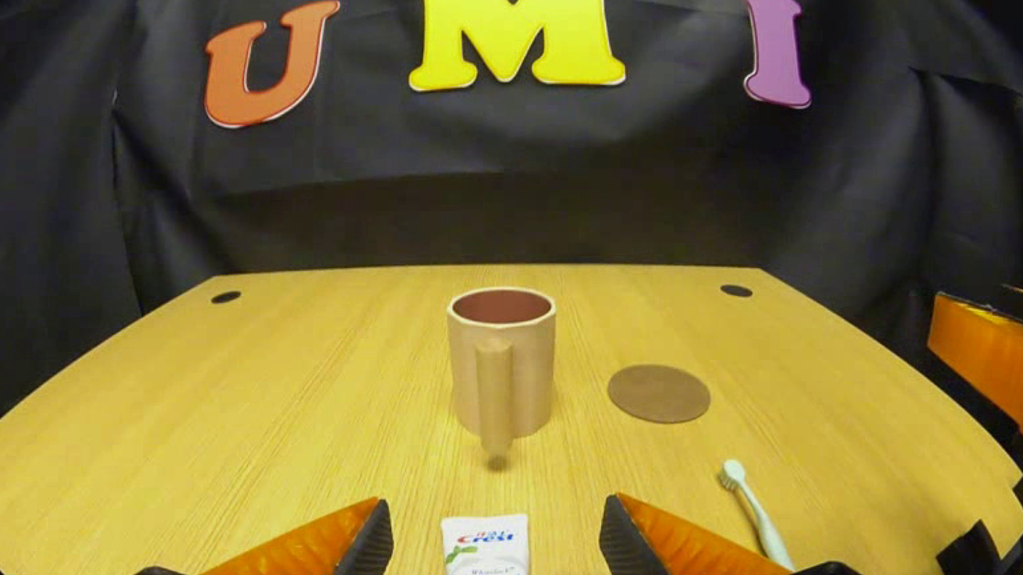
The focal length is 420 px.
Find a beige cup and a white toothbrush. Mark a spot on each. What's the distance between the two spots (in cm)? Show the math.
Beige cup: pixel (483, 349), depth: about 23.8 cm
White toothbrush: pixel (731, 476), depth: about 23.1 cm
Gap across the image: about 18.4 cm
Depth gap = 23.8 - 23.1 = 0.7 cm
Straight-line distance = sqrt(gap across the image^2 + depth gap^2) = sqrt(18.4^2 + 0.7^2) = 18.4 cm
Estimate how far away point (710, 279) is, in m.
0.62
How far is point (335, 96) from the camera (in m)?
0.55
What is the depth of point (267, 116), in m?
0.56
